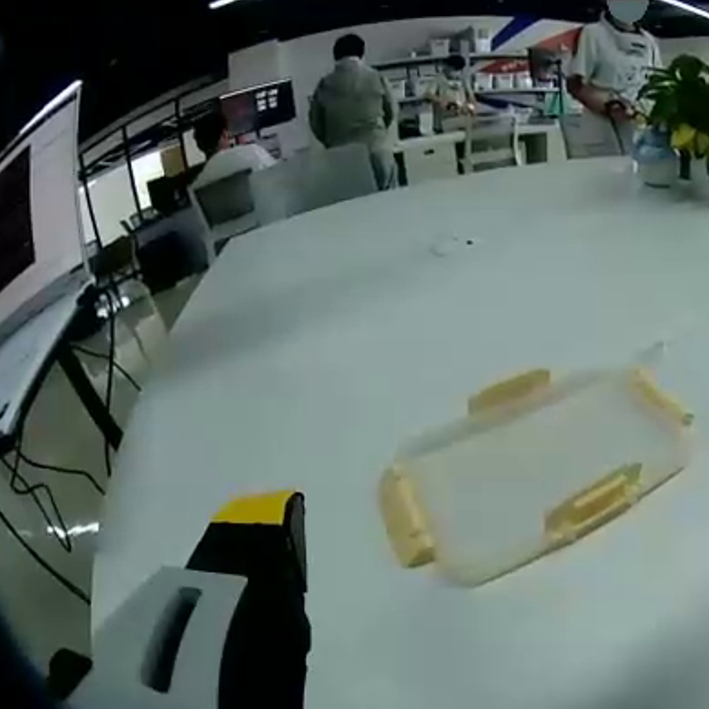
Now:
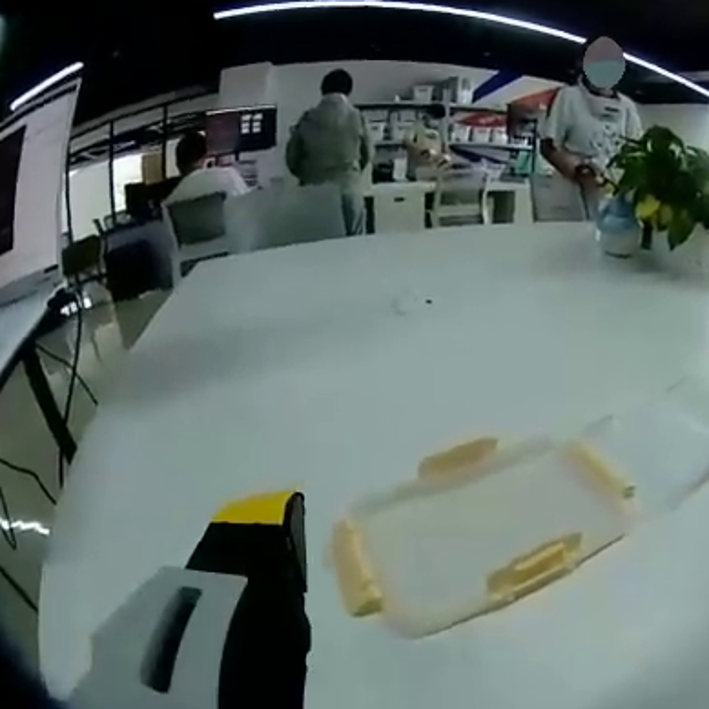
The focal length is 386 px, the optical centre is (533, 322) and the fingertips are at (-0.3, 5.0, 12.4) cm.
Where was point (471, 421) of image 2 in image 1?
[519, 356]
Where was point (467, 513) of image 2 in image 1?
[521, 449]
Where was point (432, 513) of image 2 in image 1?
[483, 451]
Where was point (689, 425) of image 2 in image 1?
out of view
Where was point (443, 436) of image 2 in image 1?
[491, 371]
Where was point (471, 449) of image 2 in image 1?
[521, 382]
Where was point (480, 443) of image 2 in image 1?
[531, 376]
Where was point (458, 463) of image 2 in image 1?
[508, 398]
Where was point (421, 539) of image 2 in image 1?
[473, 480]
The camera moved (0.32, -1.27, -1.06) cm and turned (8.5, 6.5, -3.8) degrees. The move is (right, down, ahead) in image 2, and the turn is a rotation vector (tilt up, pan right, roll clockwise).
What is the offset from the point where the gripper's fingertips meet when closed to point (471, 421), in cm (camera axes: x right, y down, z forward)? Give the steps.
In image 1: (519, 356)
Lens distortion: small
Corrected for the turn = (519, 356) rotated by (-8.5, -6.5, 3.8) degrees = (470, 413)
Parallax in y = 413 − 421 = -8 px, too small to triangulate
Depth ≈ 32.5 cm
Right of the camera ≈ -5.4 cm
Down from the camera ≈ 8.6 cm
Offset = (right, down, depth) − fingertips = (-5.4, 8.6, 32.5) − (-0.3, 5.0, 12.4) = (-5.1, 3.6, 20.1) cm
Would closing now pinch that exact spot? no
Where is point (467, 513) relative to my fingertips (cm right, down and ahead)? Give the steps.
In image 1: (521, 449)
Lens distortion: too large to triangulate
Depth ≈ 23.3 cm
Right of the camera ≈ -4.4 cm
Down from the camera ≈ 12.7 cm
Offset = (right, down, depth) − fingertips = (-4.4, 12.7, 23.3) − (-0.3, 5.0, 12.4) = (-4.1, 7.7, 10.9) cm
Would closing now pinch that exact spot? no
